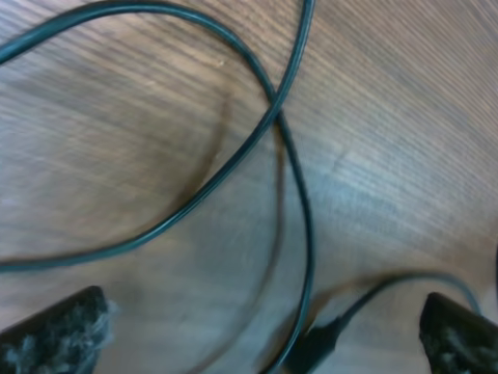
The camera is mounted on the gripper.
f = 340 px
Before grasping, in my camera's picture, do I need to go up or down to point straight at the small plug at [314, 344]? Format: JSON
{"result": "down"}
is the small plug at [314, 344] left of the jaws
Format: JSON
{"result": false}
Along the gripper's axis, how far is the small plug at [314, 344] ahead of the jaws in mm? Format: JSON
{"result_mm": 48}
